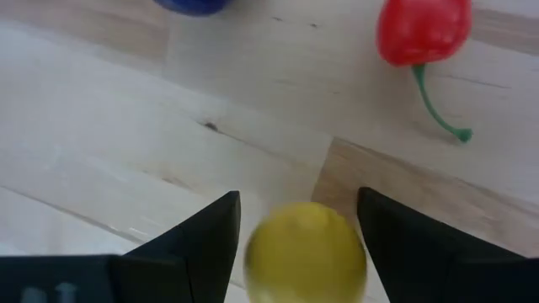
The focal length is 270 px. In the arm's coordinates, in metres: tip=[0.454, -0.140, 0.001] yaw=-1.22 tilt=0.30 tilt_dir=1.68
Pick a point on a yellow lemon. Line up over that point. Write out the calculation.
Yellow lemon: pixel (305, 251)
Spot straight below the gripper: (297, 201)
Error right in the image ~ 0.009 m
Error up in the image ~ -0.001 m
Image right, in the arm's axes = (cos(yaw), sin(yaw)) = (cos(-1.22), sin(-1.22)) = (0.344, -0.939)
Image up, in the arm's axes = (-sin(yaw), cos(yaw)) = (0.939, 0.344)
Move = error right * image right + error up * image up = 0.009 * (0.344, -0.939) + (-0.001) * (0.939, 0.344) = (0.002, -0.009) m
New position = tip + move = (0.454, -0.140) + (0.002, -0.009) = (0.456, -0.149) m
Length of the move = sqrt(0.002**2 + (-0.009)**2) = 0.009 m
Lined up already (within 0.02 m)? 0.009 < 0.02, so yes
